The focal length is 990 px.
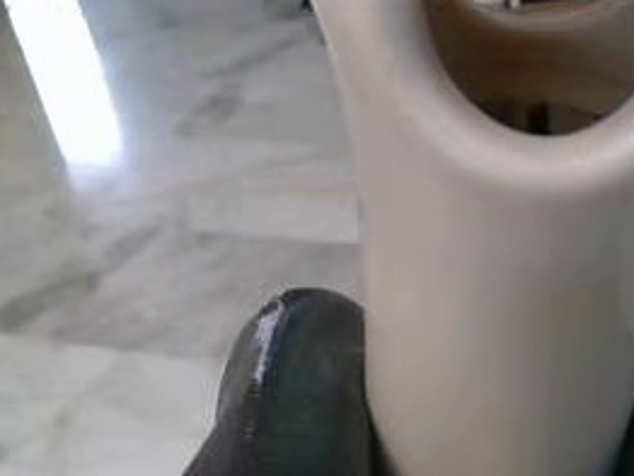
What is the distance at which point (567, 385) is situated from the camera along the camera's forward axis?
66 millimetres

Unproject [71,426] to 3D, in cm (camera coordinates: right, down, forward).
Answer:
(-31.2, 24.2, 128.8)

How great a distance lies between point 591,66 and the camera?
6.3 centimetres

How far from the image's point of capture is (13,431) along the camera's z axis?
4.275 feet

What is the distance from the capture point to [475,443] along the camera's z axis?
69 millimetres

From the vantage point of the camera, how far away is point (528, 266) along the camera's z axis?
60mm

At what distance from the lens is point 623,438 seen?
79 millimetres

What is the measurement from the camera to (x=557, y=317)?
0.205 feet

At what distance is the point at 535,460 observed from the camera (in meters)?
0.070

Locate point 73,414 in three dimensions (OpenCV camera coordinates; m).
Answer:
(-0.314, 0.231, 1.310)

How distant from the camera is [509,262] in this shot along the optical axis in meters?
0.060
